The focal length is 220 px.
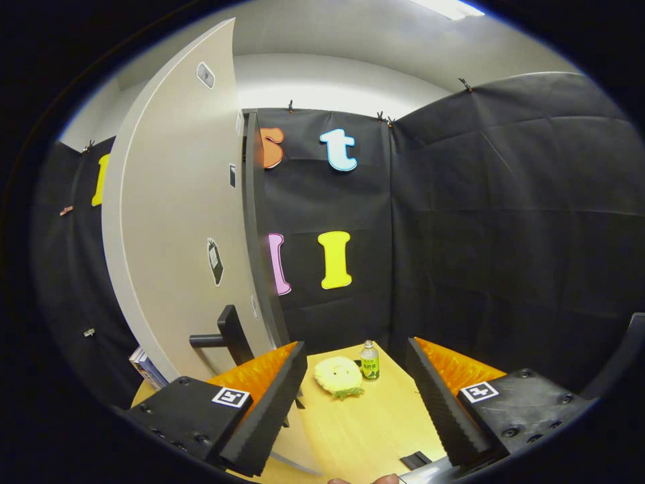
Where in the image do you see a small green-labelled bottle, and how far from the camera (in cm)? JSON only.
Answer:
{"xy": [369, 361], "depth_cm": 64.8}

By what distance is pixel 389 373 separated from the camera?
69.5 cm

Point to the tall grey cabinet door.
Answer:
(177, 222)

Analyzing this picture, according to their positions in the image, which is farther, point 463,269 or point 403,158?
point 403,158

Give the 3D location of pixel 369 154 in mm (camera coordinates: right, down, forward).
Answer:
(240, -556, 1104)

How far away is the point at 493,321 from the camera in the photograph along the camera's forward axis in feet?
2.003

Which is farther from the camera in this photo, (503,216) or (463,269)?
(463,269)

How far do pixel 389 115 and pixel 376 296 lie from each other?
129.5cm

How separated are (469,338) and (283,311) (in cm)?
90.8

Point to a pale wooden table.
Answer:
(362,430)

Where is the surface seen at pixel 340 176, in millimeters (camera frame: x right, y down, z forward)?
(82, -380, 1066)

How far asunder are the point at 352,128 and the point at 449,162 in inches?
22.88

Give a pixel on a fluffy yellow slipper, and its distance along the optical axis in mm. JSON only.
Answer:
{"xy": [338, 376], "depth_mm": 629}

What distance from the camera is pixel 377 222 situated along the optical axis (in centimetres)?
115.5

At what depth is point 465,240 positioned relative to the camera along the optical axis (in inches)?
29.86

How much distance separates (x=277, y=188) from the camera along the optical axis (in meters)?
0.984

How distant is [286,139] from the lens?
0.965 metres

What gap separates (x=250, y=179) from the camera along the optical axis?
0.406 meters

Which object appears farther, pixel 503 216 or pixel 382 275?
pixel 382 275

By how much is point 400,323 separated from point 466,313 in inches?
20.14

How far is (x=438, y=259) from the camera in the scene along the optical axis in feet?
2.975
